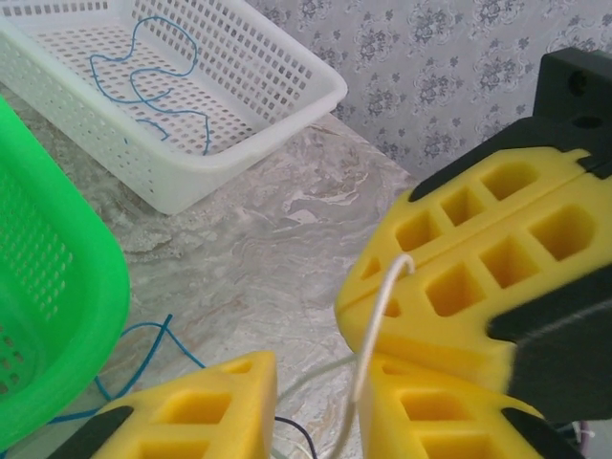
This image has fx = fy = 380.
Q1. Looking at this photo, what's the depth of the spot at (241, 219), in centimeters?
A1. Estimated at 36.8 centimeters.

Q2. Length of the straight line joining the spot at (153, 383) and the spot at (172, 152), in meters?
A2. Roughly 0.152 meters in a straight line.

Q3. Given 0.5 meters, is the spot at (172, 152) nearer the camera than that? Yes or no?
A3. Yes

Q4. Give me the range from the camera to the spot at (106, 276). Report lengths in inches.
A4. Maybe 7.0 inches.

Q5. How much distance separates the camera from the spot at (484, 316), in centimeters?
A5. It's about 7.0 centimeters away.

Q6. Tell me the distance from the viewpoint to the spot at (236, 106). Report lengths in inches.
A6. The depth is 18.2 inches.

